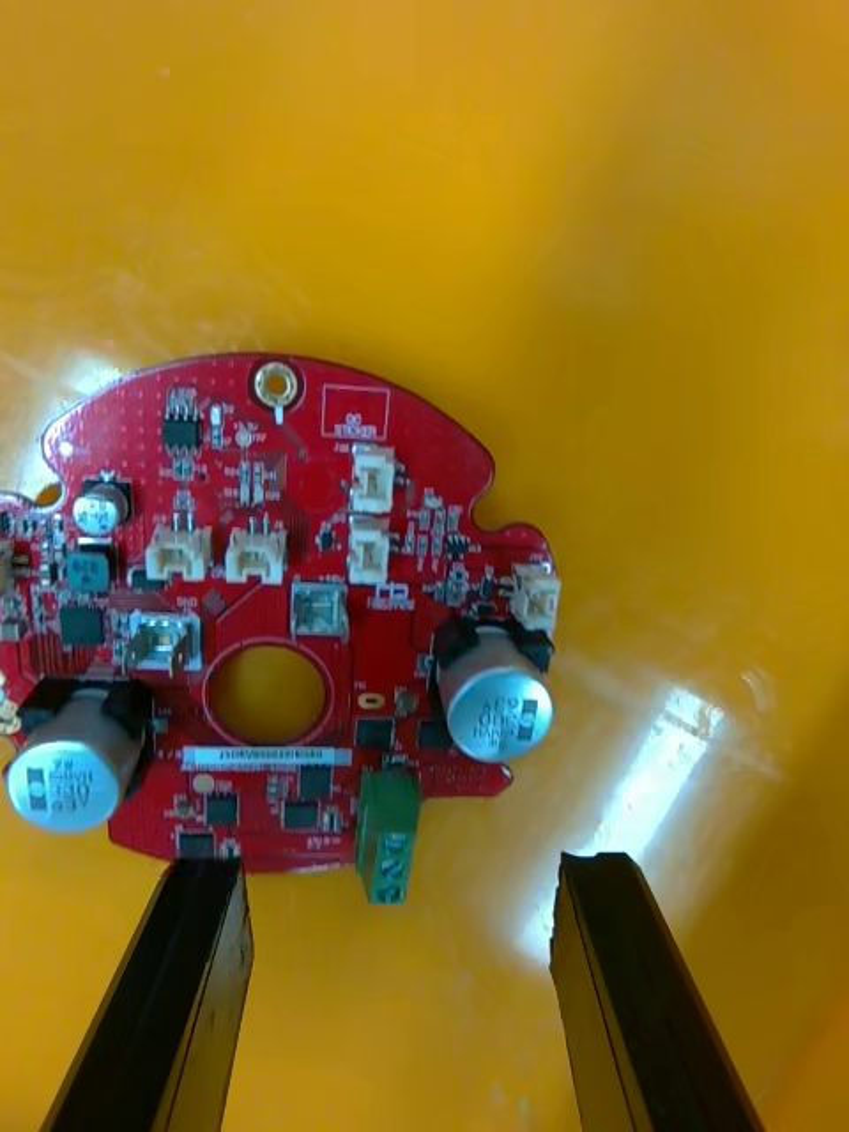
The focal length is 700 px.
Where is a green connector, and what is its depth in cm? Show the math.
Position in the image: (388, 819)
Opposite edges: (382, 903), (392, 769)
Size in the image = √((392 - 382)² + (903 - 769)²) = 134 px
Actual size ≈ 2.1 cm
Depth = focal length × actual size / size in the image = 700 × 2.1 / 134 = 11.0 cm
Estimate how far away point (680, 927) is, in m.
0.140
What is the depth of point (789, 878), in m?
0.140
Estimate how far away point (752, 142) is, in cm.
11.4
